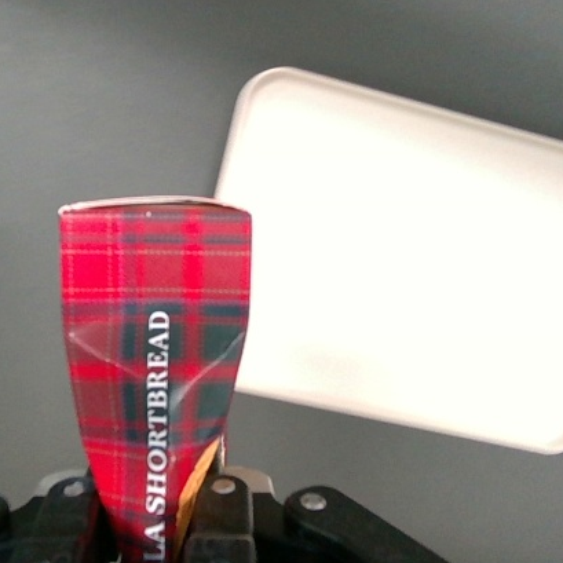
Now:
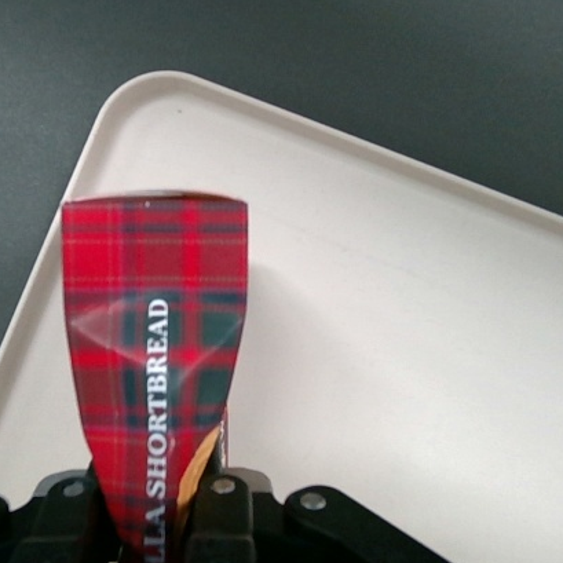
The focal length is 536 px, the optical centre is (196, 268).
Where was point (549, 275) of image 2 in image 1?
[497, 160]
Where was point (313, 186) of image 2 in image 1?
[364, 125]
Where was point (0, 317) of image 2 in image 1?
hidden
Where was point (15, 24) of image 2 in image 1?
[175, 44]
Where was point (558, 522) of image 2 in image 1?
[500, 291]
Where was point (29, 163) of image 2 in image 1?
[199, 132]
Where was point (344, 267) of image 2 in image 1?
[384, 170]
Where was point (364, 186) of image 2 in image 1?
[392, 121]
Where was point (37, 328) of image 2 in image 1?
hidden
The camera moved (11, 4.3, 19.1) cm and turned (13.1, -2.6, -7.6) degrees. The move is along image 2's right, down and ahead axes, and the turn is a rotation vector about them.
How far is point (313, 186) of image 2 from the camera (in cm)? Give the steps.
Match in image 1: (364, 125)
Lens distortion: small
With the camera's turn undone = (364, 125) rotated by (-13.1, 2.6, 7.6) degrees = (395, 274)
Shift in y = 274 − 186 = 88 px
Pixels from centre = 274 − 268 = 6 px
Depth = (focal length × move down − pixels from centre × move ahead) ÷ shift = (536 × 4.3 − 6 × 19.1) ÷ 88 = (2304.8 − 114.6) ÷ 88 = 2190.2 ÷ 88 = 24.9 cm
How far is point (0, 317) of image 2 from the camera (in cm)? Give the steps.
Match in image 1: hidden, so can't triangulate
Depth ≈ 24.9 cm
